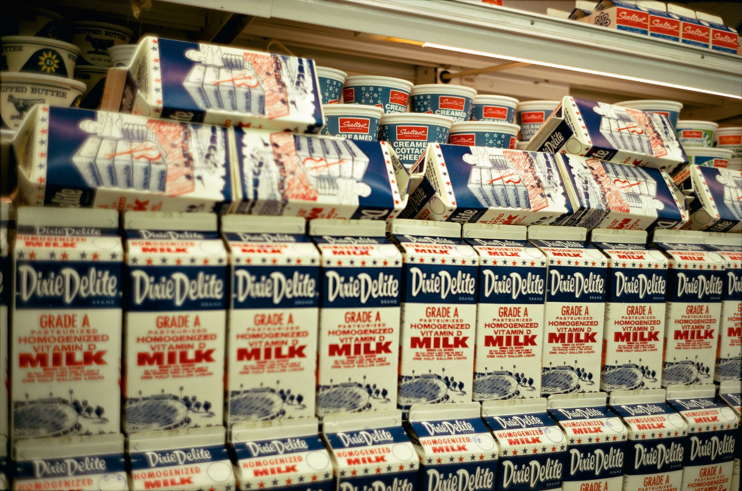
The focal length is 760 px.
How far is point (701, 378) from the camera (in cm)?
107.3
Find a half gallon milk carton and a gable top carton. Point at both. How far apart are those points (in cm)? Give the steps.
Half gallon milk carton: at (66, 323), depth ≈ 74.9 cm
Gable top carton: at (121, 161), depth ≈ 77.5 cm
Difference in the image plane ≈ 16.9 cm
Depth difference = 77.5 - 74.9 = 2.6 cm
Straight-line distance = √(difference in the image plane² + depth difference²) = √(16.9² + 2.6²) = 17.1 cm
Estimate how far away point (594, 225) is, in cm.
102.6
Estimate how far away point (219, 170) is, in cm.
80.9
